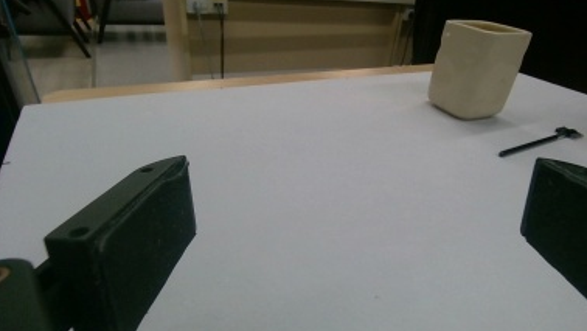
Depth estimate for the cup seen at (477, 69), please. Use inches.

about 15.4 in

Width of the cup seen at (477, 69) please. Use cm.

about 9.9 cm

